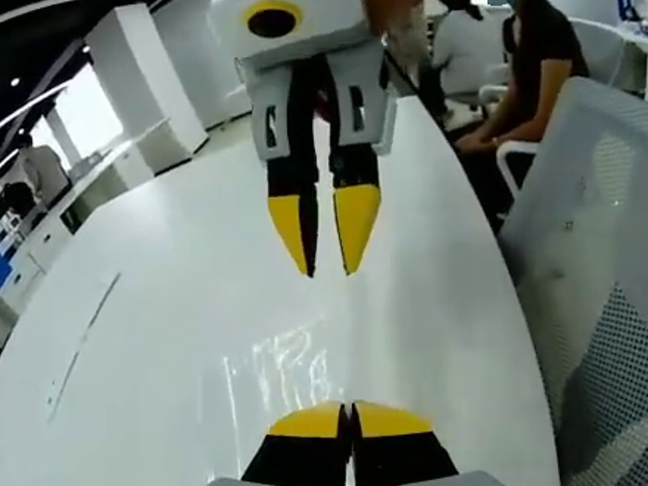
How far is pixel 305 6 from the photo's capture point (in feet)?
0.386

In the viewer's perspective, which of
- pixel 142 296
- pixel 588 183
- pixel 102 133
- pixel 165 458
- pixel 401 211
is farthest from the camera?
pixel 102 133

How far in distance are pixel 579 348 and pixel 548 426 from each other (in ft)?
0.202

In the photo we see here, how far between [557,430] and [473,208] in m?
0.235

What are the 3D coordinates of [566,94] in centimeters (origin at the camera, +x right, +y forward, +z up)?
(18.5, 16.8, 12.0)

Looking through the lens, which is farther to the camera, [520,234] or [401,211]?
[401,211]

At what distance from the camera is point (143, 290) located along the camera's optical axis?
0.405 metres

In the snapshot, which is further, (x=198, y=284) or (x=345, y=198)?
(x=198, y=284)

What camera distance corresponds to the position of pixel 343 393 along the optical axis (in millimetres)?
207

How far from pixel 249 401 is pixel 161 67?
4.723 metres

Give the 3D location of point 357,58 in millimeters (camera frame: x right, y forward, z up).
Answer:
(17, 156, 106)

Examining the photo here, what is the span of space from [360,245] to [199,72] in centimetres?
492.1

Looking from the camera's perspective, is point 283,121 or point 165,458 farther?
point 165,458

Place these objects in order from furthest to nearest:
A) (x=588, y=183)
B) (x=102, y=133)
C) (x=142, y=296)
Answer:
1. (x=102, y=133)
2. (x=142, y=296)
3. (x=588, y=183)

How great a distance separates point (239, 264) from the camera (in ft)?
1.209

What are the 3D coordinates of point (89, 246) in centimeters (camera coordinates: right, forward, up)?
(-65.5, 68.9, 0.0)

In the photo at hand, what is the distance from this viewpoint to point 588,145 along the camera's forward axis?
158mm

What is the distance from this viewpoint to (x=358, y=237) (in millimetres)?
175

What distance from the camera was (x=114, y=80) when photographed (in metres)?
3.302

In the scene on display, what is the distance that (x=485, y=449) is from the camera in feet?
0.463

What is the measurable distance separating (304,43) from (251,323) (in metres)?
0.243

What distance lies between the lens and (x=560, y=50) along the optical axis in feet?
1.592

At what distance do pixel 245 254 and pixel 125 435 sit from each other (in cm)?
25.9
